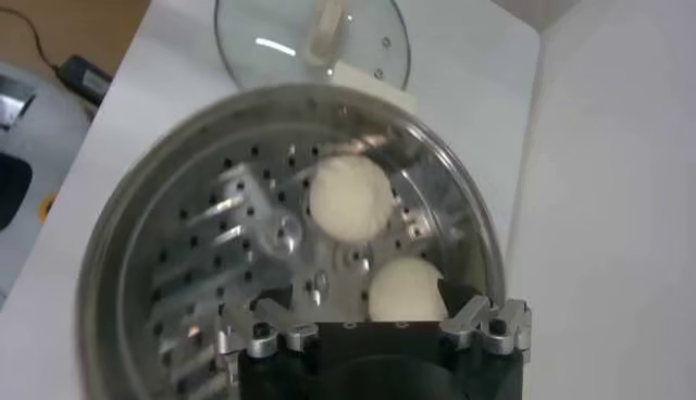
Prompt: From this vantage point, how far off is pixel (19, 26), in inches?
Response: 39.3 in

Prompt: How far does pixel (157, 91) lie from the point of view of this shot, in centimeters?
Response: 42.8 cm

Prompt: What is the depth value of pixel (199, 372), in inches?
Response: 10.7 in

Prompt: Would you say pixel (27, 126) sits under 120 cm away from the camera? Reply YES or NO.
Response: YES

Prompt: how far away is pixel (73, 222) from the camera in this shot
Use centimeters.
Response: 38.1 cm

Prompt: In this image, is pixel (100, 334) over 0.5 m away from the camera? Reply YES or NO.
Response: NO

